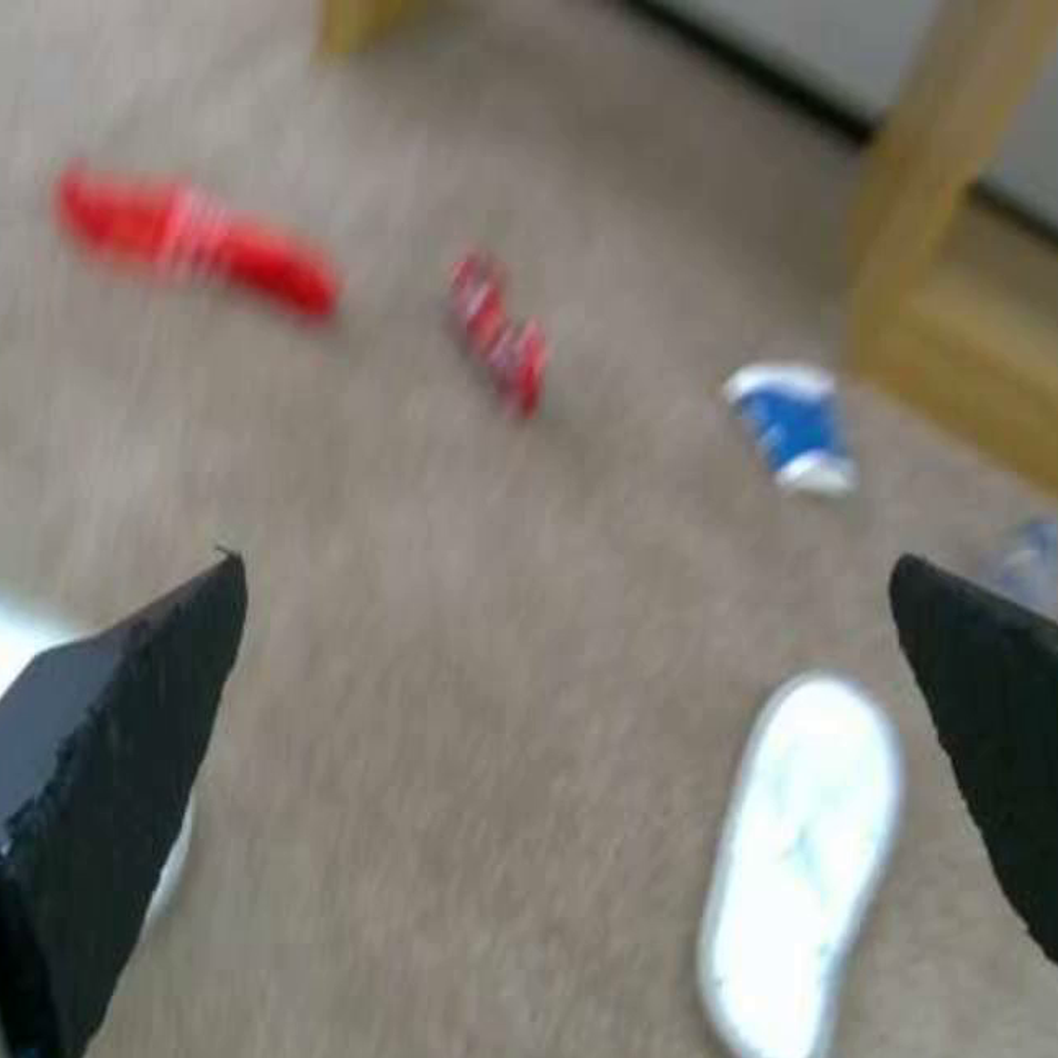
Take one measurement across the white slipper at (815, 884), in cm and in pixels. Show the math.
True size ≈ 10.2 cm
Opposite edges: (717, 859), (869, 898)
Size in the image = √((869 - 717)² + (898 - 859)²) = 157 px
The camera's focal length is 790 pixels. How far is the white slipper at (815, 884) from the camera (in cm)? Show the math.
Distance = focal length × true size / size in the image = 790 × 10.2 / 157 = 51.3 cm
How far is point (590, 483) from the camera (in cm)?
65.8
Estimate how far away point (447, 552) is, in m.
0.570
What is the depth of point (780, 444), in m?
0.744
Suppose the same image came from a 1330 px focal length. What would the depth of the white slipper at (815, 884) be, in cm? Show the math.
Distance = focal length × true size / size in the image = 1330 × 10.2 / 157 = 86.4 cm
